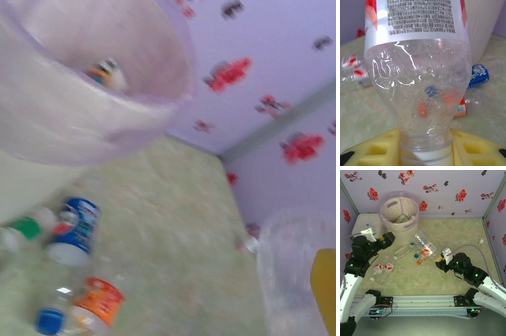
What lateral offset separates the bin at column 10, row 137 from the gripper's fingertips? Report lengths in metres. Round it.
left by 0.10
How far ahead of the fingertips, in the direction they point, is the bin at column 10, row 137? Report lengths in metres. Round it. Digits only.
0.13
